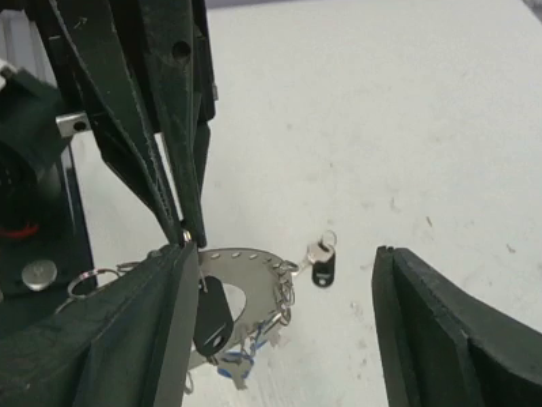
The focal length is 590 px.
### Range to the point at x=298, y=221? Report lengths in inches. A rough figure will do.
Depth: 24 in.

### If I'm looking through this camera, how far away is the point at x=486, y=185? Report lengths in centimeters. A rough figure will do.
The depth is 68 cm.

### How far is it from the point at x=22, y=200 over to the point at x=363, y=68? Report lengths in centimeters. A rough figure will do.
It's about 45 cm.

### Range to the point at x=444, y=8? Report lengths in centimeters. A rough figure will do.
Around 87 cm.

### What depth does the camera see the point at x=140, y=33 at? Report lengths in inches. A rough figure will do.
Estimated at 9 in.

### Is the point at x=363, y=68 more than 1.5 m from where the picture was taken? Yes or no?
no

